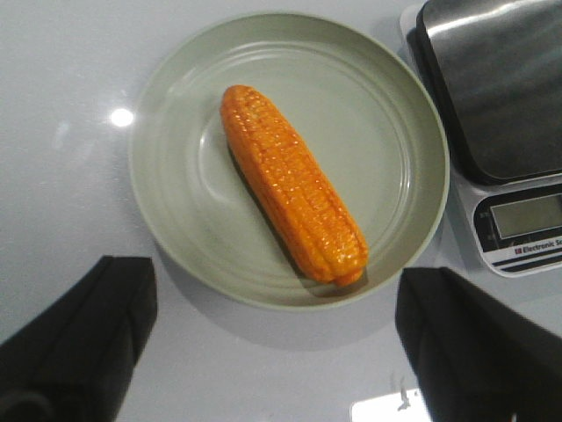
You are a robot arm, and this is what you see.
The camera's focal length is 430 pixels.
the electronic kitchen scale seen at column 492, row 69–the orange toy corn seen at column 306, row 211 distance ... 7 inches
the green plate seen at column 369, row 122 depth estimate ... 12 inches
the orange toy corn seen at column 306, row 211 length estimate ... 5 inches
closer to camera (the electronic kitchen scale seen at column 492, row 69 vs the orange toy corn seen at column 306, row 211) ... the orange toy corn
